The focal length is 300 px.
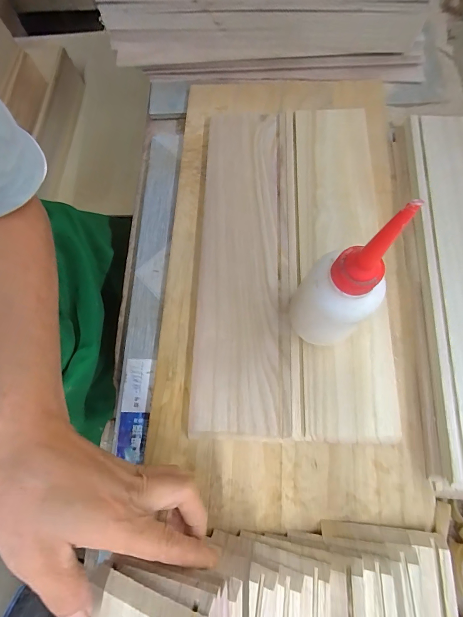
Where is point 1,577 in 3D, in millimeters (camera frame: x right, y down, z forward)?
(-650, 760, 838)

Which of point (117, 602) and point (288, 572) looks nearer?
point (117, 602)

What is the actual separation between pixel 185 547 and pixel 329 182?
1.183 ft

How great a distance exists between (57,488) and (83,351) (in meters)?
0.20

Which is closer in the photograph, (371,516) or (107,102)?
(371,516)

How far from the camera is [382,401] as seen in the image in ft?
0.88

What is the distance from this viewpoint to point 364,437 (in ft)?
0.87

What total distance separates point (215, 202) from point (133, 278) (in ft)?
0.43

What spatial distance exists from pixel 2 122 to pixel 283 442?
13.03 inches

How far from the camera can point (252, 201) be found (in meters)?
0.34

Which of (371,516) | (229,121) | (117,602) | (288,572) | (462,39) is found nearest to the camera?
(117,602)

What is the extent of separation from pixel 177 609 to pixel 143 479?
0.07 m

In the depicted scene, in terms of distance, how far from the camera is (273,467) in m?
0.27

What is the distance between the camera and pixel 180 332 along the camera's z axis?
30.7 cm

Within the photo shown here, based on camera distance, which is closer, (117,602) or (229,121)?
(117,602)

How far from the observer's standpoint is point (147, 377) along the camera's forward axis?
0.30 metres

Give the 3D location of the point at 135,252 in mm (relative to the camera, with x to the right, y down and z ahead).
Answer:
(-115, -68, 356)

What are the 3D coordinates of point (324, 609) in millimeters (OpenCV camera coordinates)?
(64, 205, 202)

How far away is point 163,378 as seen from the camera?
29.7 cm

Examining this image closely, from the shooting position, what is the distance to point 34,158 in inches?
9.05

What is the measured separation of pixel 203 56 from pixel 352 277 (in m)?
0.39

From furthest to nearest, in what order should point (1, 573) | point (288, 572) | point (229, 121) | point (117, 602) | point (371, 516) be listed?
point (1, 573) > point (229, 121) > point (371, 516) > point (288, 572) > point (117, 602)

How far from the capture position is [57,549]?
166 mm
